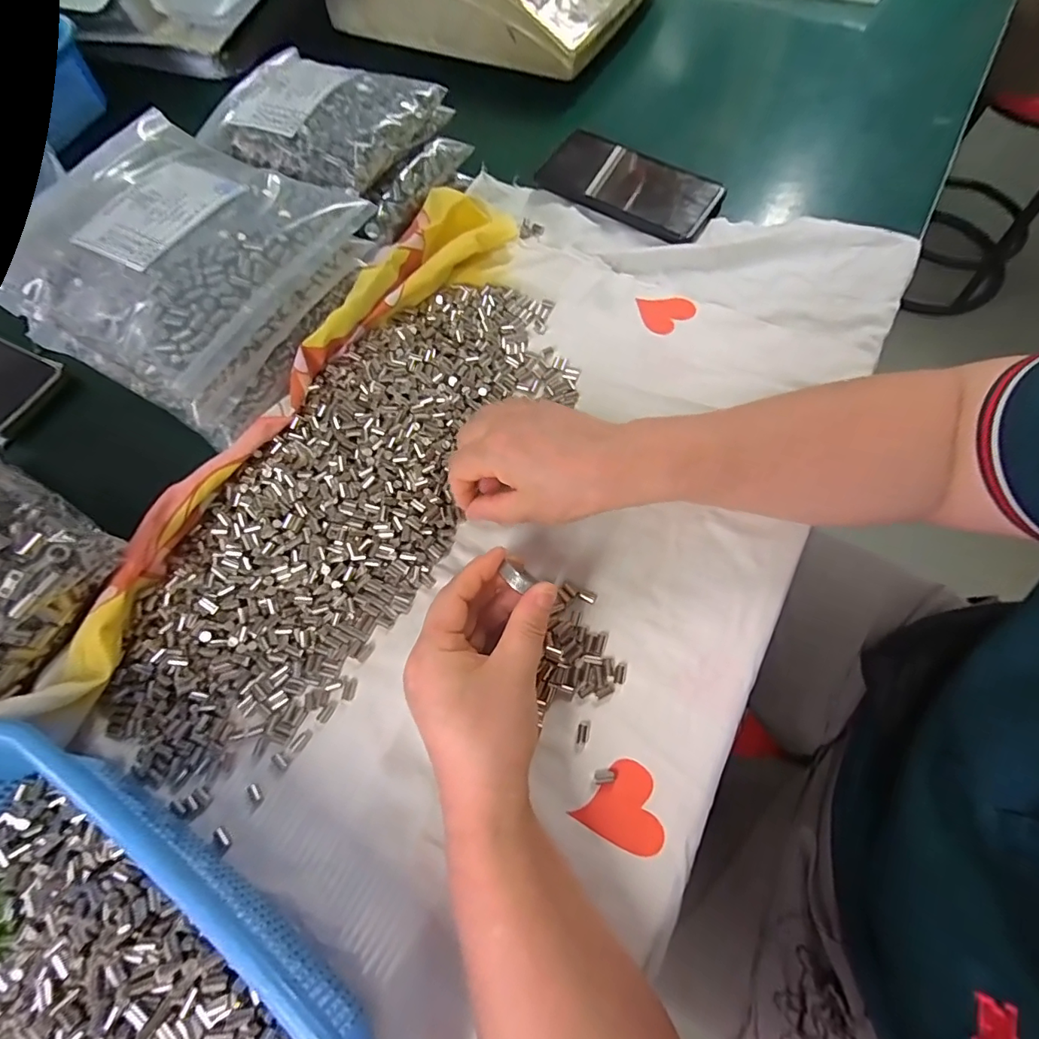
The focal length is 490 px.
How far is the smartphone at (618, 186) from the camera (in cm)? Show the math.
Edges: (550, 155), (710, 219)
Real size across the view ≈ 15.7 cm
Size in the image = sqrt((710 - 550)^2 + (219 - 155)^2) = 172 px
Depth = focal length * real size / size in the image = 490 * 15.7 / 172 = 44.7 cm
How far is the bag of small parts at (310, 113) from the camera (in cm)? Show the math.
Edges: (197, 136), (452, 110)
Real size across the view ≈ 21.1 cm
Size in the image = sqrt((452 - 197)^2 + (136 - 110)^2) = 256 px
Depth = focal length * real size / size in the image = 490 * 21.1 / 256 = 40.4 cm
